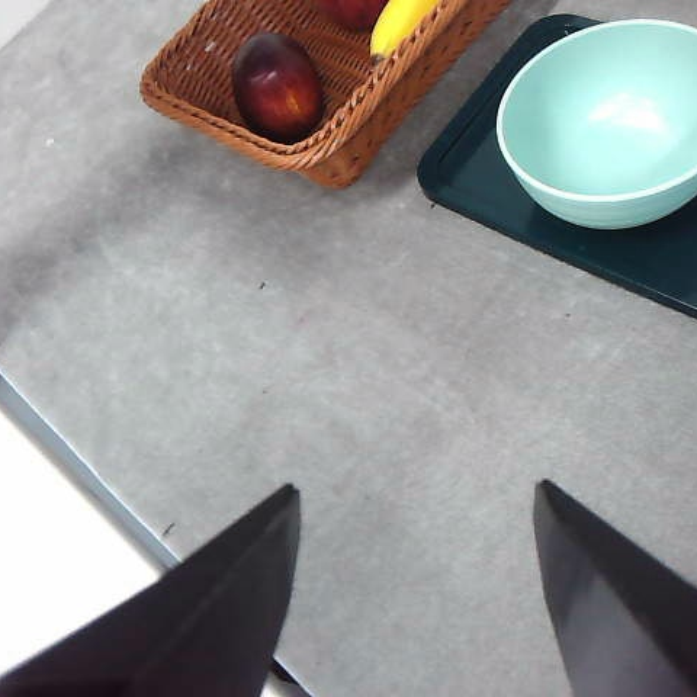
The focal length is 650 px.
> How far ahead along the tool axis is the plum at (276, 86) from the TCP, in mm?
Roughly 353 millimeters.
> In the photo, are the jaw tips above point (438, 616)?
Yes.
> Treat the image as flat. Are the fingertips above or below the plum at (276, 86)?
Below.
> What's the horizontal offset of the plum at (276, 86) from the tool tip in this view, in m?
0.09 meters to the left.
